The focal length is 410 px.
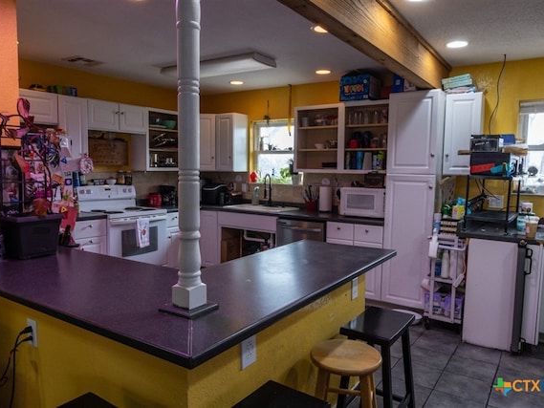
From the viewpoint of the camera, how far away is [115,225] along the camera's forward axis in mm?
4323

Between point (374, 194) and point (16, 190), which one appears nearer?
point (16, 190)

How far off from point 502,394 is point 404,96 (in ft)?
8.37

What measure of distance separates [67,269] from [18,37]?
8.17ft

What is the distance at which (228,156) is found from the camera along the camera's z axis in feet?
17.6

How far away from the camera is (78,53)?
390 centimetres

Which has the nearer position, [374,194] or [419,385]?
[419,385]

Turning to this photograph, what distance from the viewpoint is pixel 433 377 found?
2.77 metres

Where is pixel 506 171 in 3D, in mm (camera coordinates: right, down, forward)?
(1799, -249, 3147)

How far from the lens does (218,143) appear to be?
17.9 feet

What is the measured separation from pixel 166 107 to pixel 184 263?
15.6 ft

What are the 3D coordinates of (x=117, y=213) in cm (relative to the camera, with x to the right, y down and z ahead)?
(-165, 10, 442)

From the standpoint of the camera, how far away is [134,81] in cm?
514

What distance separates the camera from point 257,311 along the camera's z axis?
139 cm

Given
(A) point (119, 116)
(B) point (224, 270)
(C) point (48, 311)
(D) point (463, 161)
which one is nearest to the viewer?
(C) point (48, 311)

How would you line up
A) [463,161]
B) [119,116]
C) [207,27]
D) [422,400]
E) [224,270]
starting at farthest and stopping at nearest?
[119,116]
[463,161]
[207,27]
[422,400]
[224,270]

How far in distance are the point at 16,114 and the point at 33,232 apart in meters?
0.61

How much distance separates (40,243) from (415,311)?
10.7 ft

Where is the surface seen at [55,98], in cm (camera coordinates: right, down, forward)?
(-213, -104, 410)

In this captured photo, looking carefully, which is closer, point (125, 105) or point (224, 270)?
point (224, 270)

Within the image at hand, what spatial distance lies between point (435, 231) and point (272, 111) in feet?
8.78

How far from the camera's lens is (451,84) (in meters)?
3.76

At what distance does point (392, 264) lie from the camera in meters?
3.95
